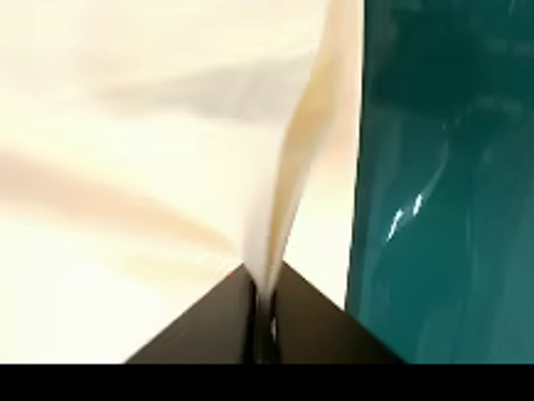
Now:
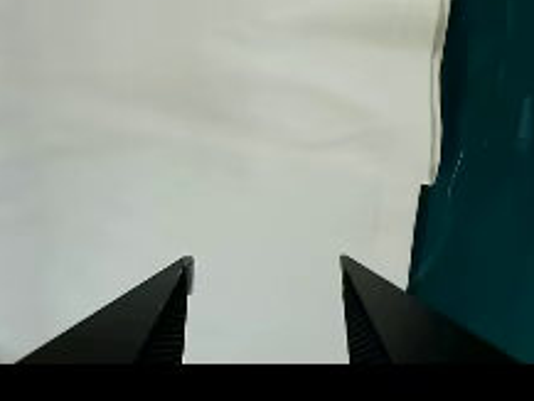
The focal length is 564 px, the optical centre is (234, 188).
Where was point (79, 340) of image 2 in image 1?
on the gripper
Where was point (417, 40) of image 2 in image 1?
[339, 126]
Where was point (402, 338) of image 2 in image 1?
on the gripper
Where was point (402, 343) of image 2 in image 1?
on the gripper
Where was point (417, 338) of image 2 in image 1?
on the gripper
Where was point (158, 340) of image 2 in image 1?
on the gripper
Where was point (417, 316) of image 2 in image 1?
on the gripper
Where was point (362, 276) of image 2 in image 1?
on the gripper
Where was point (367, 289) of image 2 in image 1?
on the gripper
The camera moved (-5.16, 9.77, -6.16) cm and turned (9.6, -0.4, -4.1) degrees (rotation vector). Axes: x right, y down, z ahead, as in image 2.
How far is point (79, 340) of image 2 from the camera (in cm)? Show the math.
Match in image 1: it moves with the camera, so can't triangulate
Estimated depth ≈ 11.3 cm
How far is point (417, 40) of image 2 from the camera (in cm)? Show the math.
Match in image 1: (339, 126)
Lens distortion: small
With the camera's turn undone = (339, 126) rotated by (-9.6, 0.4, 4.1) degrees = (344, 228)
Disparity in y = 228 − 40 = 188 px
Pixels from centre = 228 − 188 = 40 px
Depth = (focal length × move down − pixels from centre × move ahead) / disparity = (564 × 9.77 − 40 × (-6.16)) / 188 = (5510.28 − (-246.4)) / 188 = 5756.68 / 188 = 30.6 cm
